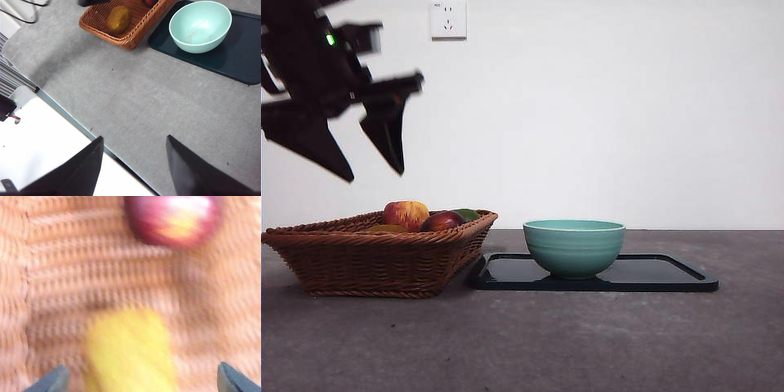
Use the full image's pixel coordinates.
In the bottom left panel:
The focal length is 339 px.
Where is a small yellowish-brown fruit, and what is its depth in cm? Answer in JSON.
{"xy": [129, 370], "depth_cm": 17.9}
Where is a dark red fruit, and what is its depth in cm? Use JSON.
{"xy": [173, 199], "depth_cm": 20.3}
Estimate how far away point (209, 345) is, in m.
0.237
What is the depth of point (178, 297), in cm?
24.4
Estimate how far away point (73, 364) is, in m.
0.224
